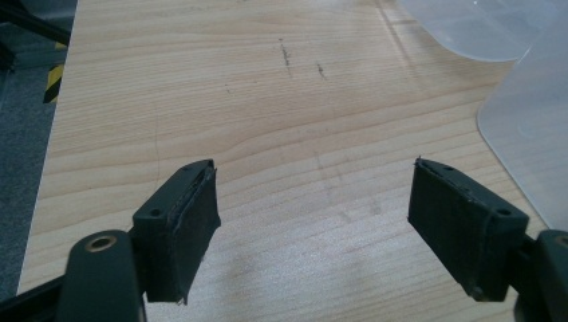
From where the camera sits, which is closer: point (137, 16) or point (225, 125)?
point (225, 125)

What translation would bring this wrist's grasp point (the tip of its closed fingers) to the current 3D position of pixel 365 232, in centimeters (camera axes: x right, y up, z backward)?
(2.8, -2.7, -2.4)

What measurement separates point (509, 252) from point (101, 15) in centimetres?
28.1

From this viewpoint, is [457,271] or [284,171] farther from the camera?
[284,171]

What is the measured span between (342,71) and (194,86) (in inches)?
3.82

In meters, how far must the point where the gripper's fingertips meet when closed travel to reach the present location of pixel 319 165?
0.04

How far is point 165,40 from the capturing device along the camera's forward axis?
207mm

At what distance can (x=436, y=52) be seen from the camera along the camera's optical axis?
206 millimetres

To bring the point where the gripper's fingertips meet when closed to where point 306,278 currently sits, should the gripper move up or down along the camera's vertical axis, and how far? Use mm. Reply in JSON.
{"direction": "down", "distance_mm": 44}

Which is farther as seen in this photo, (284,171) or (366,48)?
(366,48)

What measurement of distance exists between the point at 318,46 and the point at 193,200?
167 millimetres

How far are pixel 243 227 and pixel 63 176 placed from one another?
0.323 ft

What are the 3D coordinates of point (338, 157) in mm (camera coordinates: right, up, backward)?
(30, 2, -158)

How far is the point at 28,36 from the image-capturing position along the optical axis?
1097 millimetres

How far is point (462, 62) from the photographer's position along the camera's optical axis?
20.1 cm

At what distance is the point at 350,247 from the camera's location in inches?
5.22

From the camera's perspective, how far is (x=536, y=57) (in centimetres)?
13.9

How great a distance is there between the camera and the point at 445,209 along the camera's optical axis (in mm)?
81

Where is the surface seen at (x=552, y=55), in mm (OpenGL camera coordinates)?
(125, 48, -133)

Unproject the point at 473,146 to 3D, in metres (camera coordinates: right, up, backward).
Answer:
(0.108, 0.008, -0.163)

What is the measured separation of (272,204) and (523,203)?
127 mm

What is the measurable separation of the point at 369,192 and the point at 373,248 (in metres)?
0.03

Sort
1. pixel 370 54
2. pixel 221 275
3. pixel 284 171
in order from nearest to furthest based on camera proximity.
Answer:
pixel 221 275 → pixel 284 171 → pixel 370 54

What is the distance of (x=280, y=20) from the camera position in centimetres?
22.2

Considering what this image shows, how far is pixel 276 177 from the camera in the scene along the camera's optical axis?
15.1 cm

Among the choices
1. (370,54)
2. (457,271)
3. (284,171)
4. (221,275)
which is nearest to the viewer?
(457,271)

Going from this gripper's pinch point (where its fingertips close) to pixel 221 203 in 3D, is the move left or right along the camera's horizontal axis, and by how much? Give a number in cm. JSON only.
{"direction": "left", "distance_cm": 4.1}
